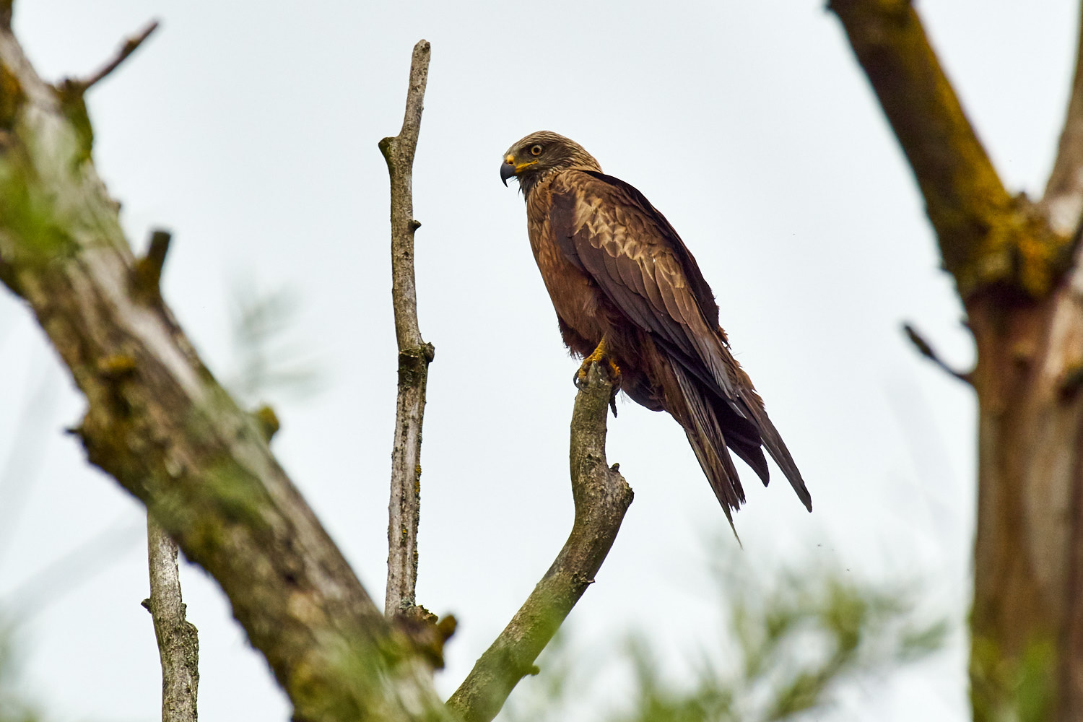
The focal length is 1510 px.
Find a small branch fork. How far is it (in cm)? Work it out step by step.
Pixel: (409, 352)
Endpoints: (401, 611), (422, 40)
Size in the image = √((422 - 401)² + (611 - 40)²) = 571 px
True size ≈ 48.8 cm
Depth = focal length × true size / size in the image = 1510 × 48.8 / 571 = 129.1 cm
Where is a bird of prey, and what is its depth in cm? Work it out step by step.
Pixel: (640, 310)
Endpoints: (523, 141), (809, 507)
Size in the image = √((809 - 523)² + (507 - 141)²) = 464 px
True size ≈ 52.3 cm
Depth = focal length × true size / size in the image = 1510 × 52.3 / 464 = 170.2 cm
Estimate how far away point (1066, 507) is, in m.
0.83
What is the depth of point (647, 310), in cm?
167.1
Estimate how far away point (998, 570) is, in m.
0.84
